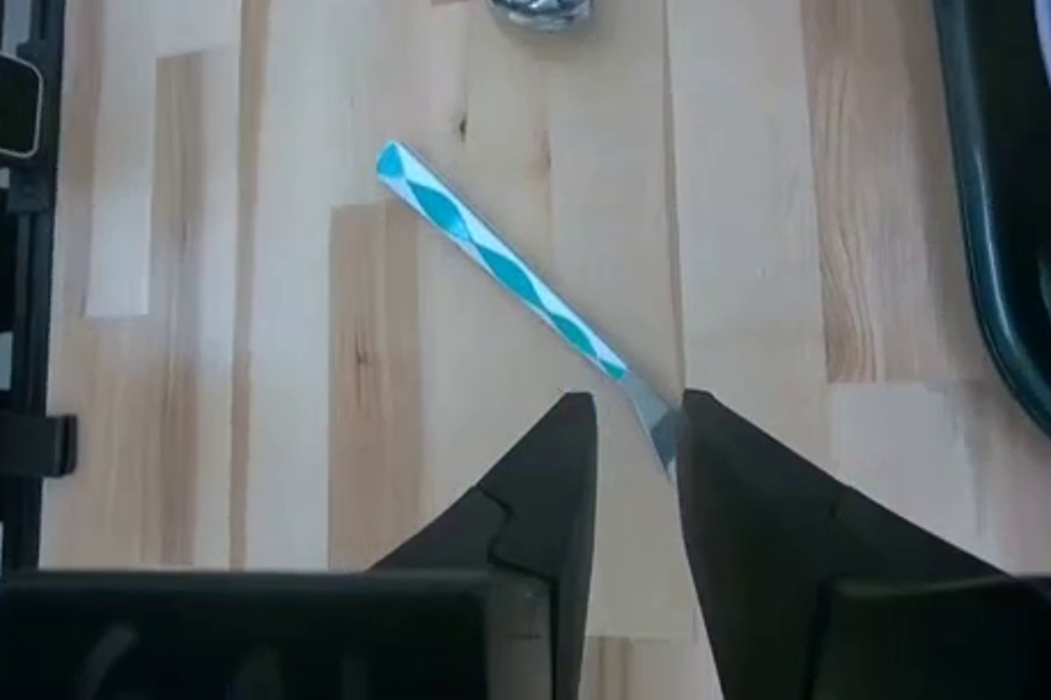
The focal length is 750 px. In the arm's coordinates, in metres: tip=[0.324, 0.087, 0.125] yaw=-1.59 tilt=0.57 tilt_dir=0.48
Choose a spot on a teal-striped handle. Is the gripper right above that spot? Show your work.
Teal-striped handle: at (503, 267)
Going straight down, the gripper lands at: (722, 404)
Offset right in the picture ≈ -0.072 m
Offset up in the picture ≈ 0.046 m
Picture right, in the arm's axes = (cos(yaw), sin(yaw)) = (cos(-1.59), sin(-1.59)) = (-0.019, -1.000)
Picture up, in the arm's axes = (-sin(yaw), cos(yaw)) = (1.000, -0.019)
Move = offset right × picture right + offset up × picture up = -0.072 × (-0.019, -1.000) + 0.046 × (1.000, -0.019) = (0.047, 0.071) m
Goal = tip + move = (0.324, 0.087) + (0.047, 0.071) = (0.371, 0.158) m
Length of the move = √(0.047² + 0.071²) = 0.085 m
Lined up (within 0.02 m)? 0.085 ≥ 0.02, so no
